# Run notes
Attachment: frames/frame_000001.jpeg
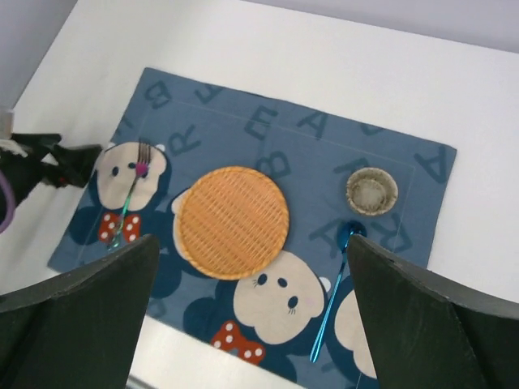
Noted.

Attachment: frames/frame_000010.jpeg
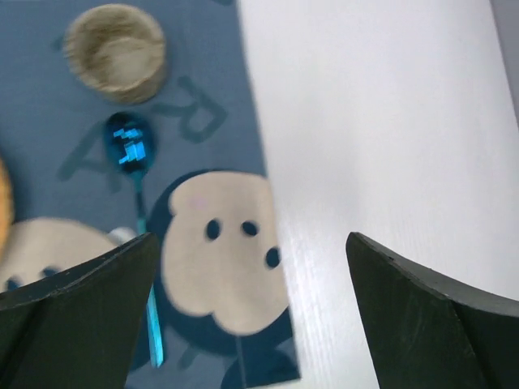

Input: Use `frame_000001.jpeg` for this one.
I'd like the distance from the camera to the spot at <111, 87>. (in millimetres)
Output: ~628 mm
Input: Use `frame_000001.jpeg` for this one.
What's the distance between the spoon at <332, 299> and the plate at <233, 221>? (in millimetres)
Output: ~192 mm
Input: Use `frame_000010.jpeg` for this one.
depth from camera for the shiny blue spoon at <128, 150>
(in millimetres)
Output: ~250 mm
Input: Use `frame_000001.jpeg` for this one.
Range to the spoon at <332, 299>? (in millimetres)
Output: ~460 mm
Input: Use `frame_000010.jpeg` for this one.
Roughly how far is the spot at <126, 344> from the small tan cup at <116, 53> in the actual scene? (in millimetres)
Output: ~251 mm
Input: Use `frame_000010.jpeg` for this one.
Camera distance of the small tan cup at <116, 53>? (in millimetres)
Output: ~274 mm
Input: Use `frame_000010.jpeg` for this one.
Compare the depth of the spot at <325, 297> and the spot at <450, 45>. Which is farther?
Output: the spot at <450, 45>
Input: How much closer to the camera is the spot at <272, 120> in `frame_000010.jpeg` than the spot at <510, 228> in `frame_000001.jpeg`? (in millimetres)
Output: 159 mm
